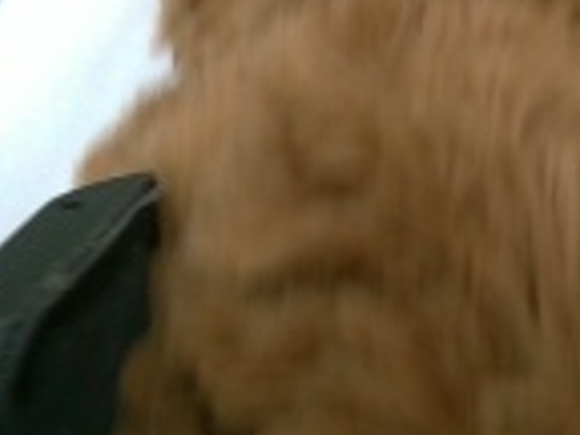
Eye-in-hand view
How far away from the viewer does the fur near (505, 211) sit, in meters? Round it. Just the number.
0.08
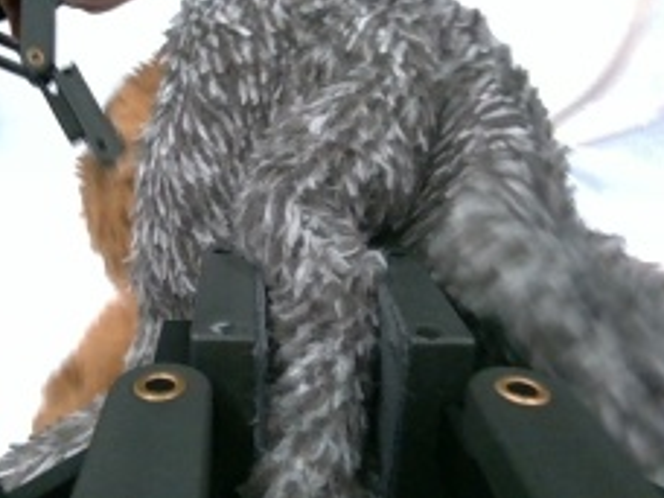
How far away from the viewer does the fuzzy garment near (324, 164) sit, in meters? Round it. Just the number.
0.10
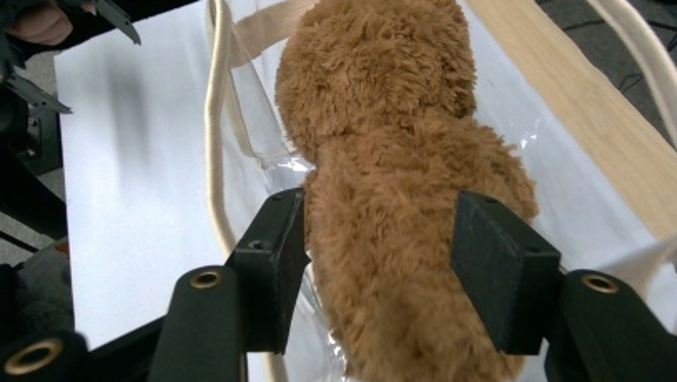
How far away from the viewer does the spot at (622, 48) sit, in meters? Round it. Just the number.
1.13
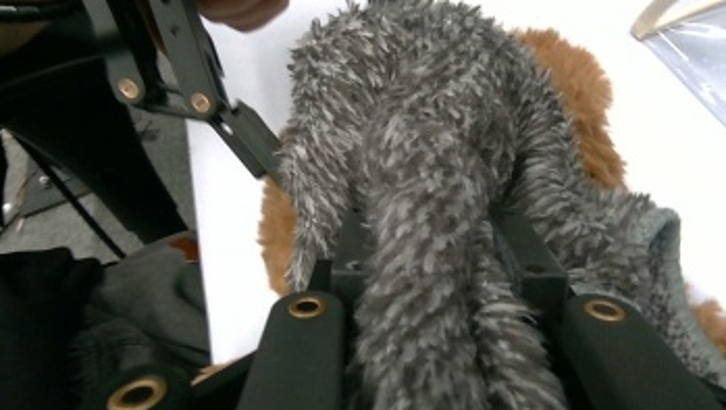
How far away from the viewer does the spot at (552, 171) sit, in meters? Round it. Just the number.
0.12
